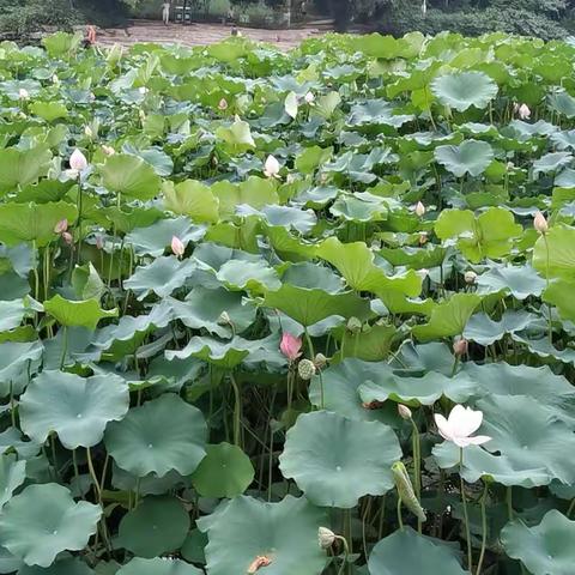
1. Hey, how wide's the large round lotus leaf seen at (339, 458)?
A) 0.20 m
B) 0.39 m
B
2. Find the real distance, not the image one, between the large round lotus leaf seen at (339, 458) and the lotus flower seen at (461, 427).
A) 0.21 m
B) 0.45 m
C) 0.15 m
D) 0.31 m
B
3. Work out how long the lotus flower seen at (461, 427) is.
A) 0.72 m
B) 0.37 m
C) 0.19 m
C
